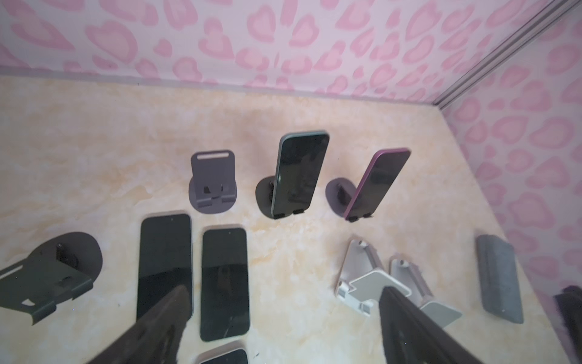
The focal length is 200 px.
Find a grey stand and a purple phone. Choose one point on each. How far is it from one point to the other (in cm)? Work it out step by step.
Grey stand: pixel (213, 183), depth ≈ 30.7 cm
Purple phone: pixel (389, 160), depth ≈ 30.9 cm
Offset in the image plane ≈ 26.8 cm
Depth offset = 30.9 - 30.7 = 0.2 cm
Total distance = √(offset in the image plane² + depth offset²) = √(26.8² + 0.2²) = 26.8 cm
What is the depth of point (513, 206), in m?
0.563
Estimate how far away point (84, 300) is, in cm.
26.9
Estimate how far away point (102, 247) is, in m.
0.295
